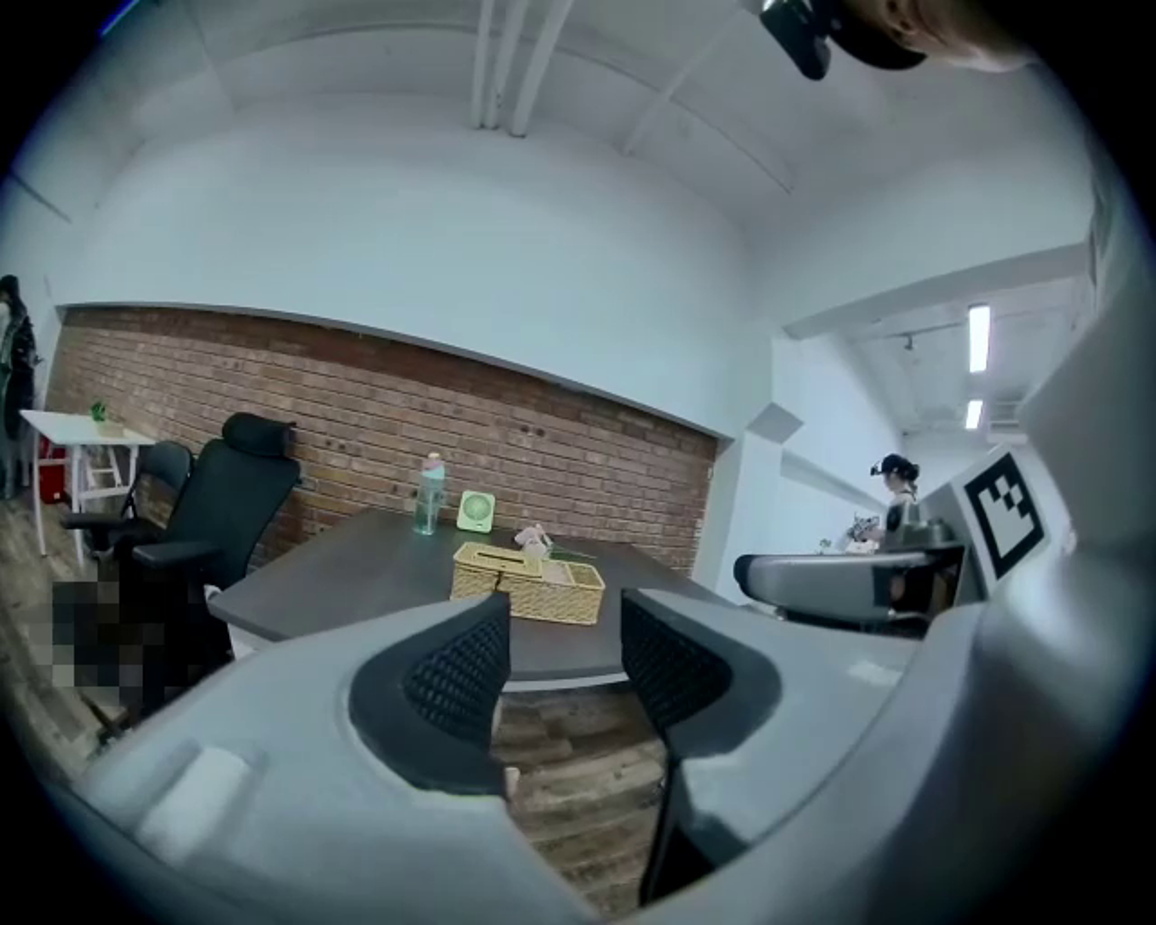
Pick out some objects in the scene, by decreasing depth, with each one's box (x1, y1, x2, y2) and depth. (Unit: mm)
1. green square clock: [457, 491, 495, 533]; 1059 mm
2. white plush toy: [515, 524, 553, 558]; 900 mm
3. teal water bottle: [414, 452, 446, 535]; 846 mm
4. yellow woven basket: [452, 544, 605, 625]; 522 mm

